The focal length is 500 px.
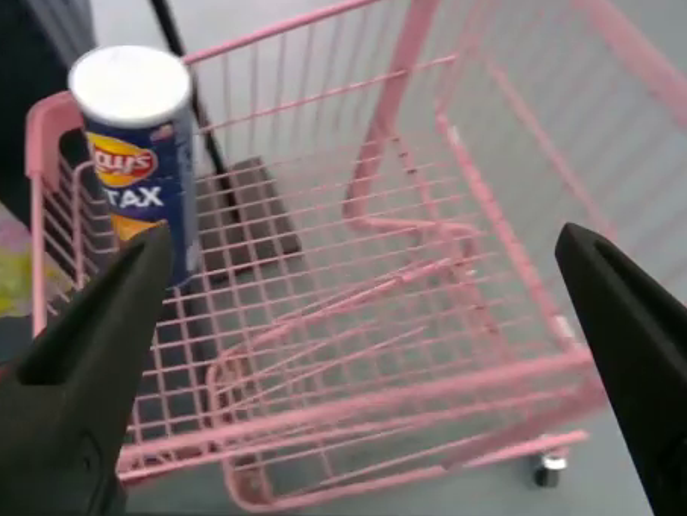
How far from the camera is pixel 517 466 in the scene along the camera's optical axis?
0.944 m

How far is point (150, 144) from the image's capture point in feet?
0.962

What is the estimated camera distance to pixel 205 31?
1395 mm

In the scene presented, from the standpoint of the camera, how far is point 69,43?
22.51 inches

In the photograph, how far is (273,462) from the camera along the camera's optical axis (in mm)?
856

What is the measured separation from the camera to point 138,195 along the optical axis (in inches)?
13.05

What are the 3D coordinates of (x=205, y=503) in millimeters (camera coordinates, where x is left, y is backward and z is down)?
(260, -919, 461)

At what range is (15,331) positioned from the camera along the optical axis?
522 millimetres

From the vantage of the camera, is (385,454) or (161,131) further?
(385,454)

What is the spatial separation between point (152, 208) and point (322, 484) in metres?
0.687

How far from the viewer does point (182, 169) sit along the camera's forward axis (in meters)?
0.329

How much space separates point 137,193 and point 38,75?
0.347 meters

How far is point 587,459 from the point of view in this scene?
95.8 centimetres

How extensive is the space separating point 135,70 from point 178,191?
3.34 inches

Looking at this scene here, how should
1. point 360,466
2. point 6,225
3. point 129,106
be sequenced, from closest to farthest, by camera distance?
1. point 129,106
2. point 6,225
3. point 360,466

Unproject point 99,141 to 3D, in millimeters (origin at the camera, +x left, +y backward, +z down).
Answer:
(145, -288, -69)

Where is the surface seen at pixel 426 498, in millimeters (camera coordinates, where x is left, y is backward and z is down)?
(-150, -909, 439)

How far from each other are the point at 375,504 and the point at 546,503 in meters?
0.312

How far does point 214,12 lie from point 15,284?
1189mm

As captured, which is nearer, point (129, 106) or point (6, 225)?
point (129, 106)

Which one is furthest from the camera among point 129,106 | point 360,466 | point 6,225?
point 360,466

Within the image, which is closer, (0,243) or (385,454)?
(0,243)

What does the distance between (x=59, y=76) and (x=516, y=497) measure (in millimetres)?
979
